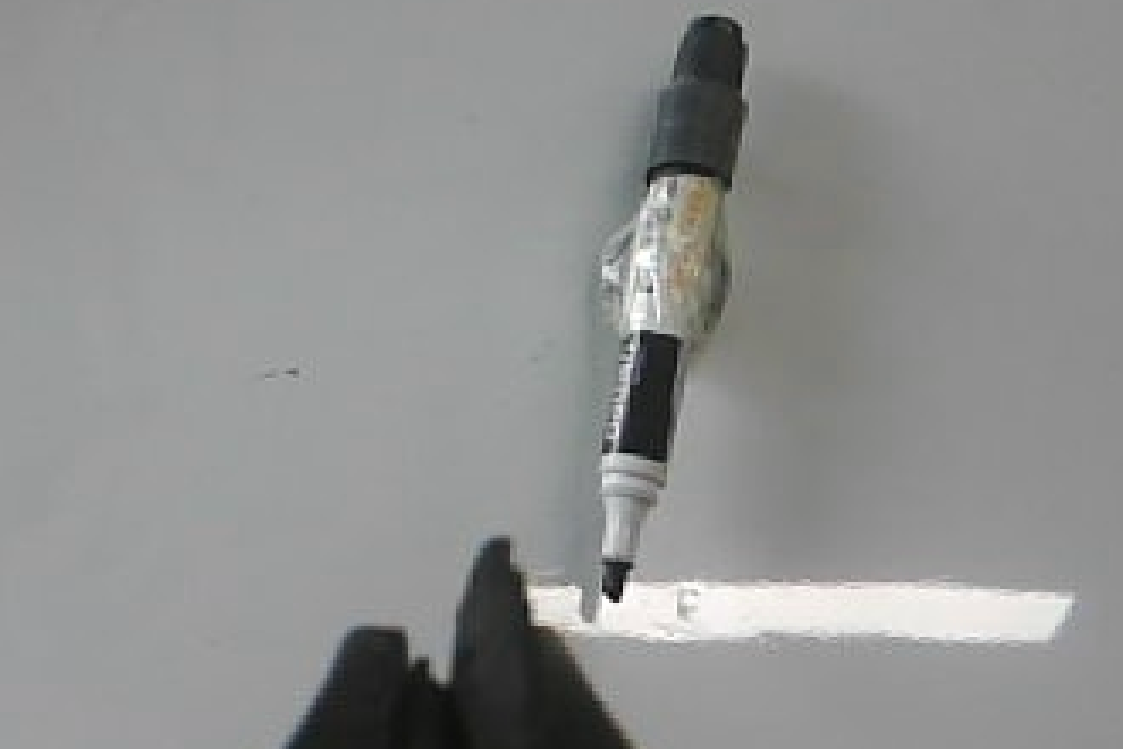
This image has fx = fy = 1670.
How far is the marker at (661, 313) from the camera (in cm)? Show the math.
Actual size ≈ 12.0 cm
Edges: (639, 541), (689, 30)
Size in pixels = √((689 − 639)² + (541 − 30)²) = 513 px
Depth = focal length × actual size / size in pixels = 1670 × 12.0 / 513 = 39.1 cm
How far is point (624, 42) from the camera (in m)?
0.41
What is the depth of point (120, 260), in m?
0.39
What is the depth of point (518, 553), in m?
0.38
